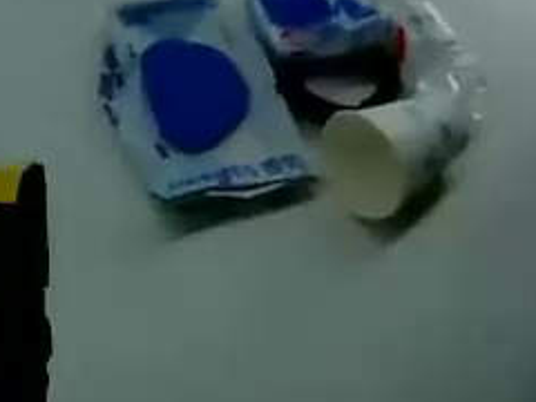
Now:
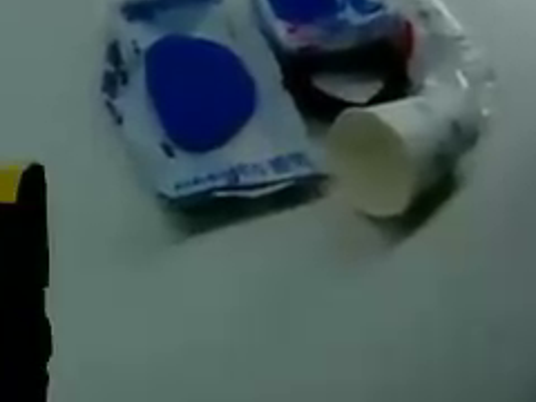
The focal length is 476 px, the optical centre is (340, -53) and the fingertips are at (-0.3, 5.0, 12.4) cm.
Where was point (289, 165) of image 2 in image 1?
[282, 167]
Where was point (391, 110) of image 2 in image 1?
[382, 113]
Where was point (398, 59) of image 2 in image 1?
[391, 63]
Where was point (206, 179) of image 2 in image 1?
[199, 180]
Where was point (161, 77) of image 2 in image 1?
[157, 80]
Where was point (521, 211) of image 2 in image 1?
[512, 214]
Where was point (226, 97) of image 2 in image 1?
[220, 99]
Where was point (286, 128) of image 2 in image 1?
[279, 130]
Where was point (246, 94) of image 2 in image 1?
[240, 97]
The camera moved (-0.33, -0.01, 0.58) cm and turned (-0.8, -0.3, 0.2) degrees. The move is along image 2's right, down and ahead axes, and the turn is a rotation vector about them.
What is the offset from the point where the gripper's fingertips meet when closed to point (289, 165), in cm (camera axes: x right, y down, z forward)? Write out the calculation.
Same point in image 1: (282, 167)
Lens distortion: too large to triangulate
Depth by eye ≈ 27.8 cm
Right of the camera ≈ -3.2 cm
Down from the camera ≈ 13.8 cm
From the fingertips = (right, down, depth) - fingertips = (-3.2, 13.8, 27.8) - (-0.3, 5.0, 12.4) = (-2.9, 8.8, 15.4) cm
Is that point where the fingertips would close? no
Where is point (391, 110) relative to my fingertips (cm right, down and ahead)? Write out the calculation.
Same point in image 1: (382, 113)
Lens distortion: small
Corrected for the turn = (382, 113) rotated by (0.8, 0.3, -0.2) degrees = (385, 106)
Shift in x = 385 - 391 = -6 px, too small to triangulate
Depth by eye ≈ 26.5 cm
Right of the camera ≈ 3.0 cm
Down from the camera ≈ 9.5 cm
From the fingertips = (right, down, depth) - fingertips = (3.0, 9.5, 26.5) - (-0.3, 5.0, 12.4) = (3.3, 4.5, 14.1) cm
Is that point where the fingertips would close? no
